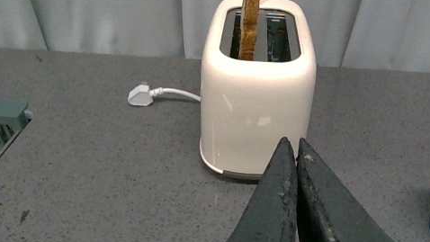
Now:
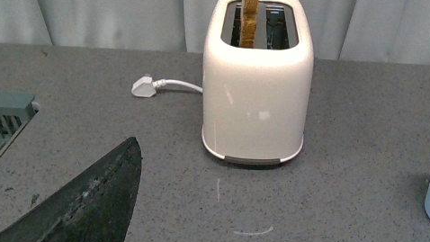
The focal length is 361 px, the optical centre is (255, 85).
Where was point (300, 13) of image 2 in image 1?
[301, 21]
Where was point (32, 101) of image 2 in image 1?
[25, 109]
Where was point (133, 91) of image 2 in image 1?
[129, 100]
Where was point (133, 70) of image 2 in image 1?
[130, 77]
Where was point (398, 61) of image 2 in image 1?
[402, 69]
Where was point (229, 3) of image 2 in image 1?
[229, 10]
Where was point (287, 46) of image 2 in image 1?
[288, 57]
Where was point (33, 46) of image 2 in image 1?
[28, 51]
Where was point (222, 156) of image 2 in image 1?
[220, 171]
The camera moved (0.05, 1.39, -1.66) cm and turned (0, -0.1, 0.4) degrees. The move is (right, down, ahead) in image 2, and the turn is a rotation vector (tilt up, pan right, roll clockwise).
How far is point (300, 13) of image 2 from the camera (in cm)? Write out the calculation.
Match in image 1: (301, 21)
Lens distortion: small
Corrected for the turn = (301, 21) rotated by (0, 0.1, -0.4) degrees = (301, 21)
Shift in y = 21 - 13 = 8 px, too small to triangulate
Depth by eye ≈ 47.4 cm
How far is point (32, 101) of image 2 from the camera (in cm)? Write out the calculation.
Match in image 1: (25, 109)
Lens distortion: small
Corrected for the turn = (25, 109) rotated by (0, 0.1, -0.4) degrees = (26, 111)
Shift in y = 111 - 101 = 10 px
Pixels from centre = 111 - 85 = 26 px
Depth = (focal length · move down - pixels from centre · move ahead) / shift = (361 · 1.39 - 26 · (-1.66)) / 10 = (501.79 - (-43.16)) / 10 = 544.95 / 10 = 54.5 cm
